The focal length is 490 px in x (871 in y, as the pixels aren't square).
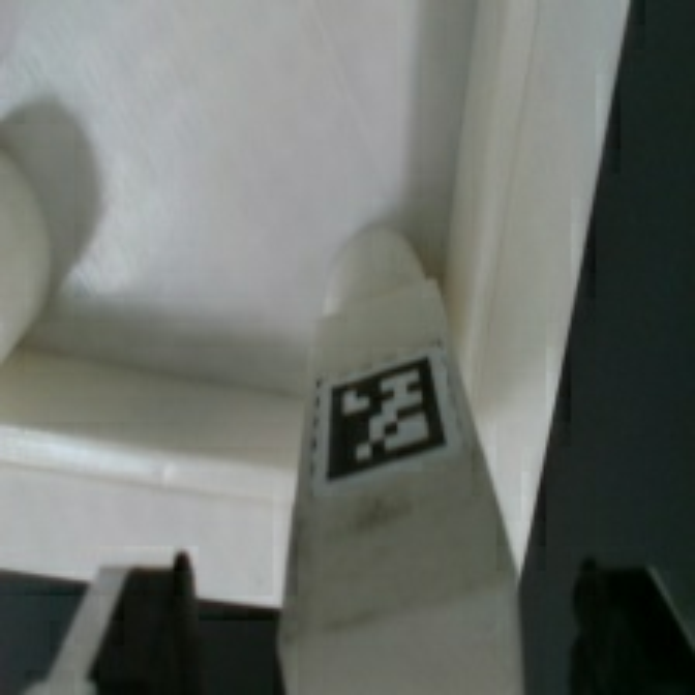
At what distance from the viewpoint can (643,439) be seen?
0.17m

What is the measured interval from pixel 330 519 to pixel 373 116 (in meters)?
0.08

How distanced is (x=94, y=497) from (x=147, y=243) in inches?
1.73

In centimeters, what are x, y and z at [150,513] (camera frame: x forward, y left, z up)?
(14.0, 5.8, -2.7)

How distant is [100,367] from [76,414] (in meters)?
0.02

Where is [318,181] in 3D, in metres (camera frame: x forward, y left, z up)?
(0.145, 0.010, 0.027)

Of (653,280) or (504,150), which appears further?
(653,280)

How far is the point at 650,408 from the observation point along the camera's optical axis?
16.7 cm

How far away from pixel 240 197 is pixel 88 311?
5.3 centimetres

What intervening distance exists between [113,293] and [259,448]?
0.177 ft

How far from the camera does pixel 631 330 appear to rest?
16.1cm

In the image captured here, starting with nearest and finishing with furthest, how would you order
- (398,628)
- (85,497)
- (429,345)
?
1. (398,628)
2. (429,345)
3. (85,497)

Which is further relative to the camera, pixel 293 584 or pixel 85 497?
pixel 85 497

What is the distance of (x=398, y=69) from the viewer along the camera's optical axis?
13.8 cm

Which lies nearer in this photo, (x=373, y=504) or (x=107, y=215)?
(x=373, y=504)

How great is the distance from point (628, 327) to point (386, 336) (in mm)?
97

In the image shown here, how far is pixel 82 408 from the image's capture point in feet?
0.46

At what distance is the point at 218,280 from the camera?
151 mm

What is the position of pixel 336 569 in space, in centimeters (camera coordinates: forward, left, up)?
(7.1, 0.2, -1.8)

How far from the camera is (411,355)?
103 millimetres

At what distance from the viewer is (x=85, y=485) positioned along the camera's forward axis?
13.8 cm

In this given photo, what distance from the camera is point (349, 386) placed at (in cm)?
10.0

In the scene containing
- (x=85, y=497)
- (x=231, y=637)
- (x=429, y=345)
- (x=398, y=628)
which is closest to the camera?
(x=398, y=628)
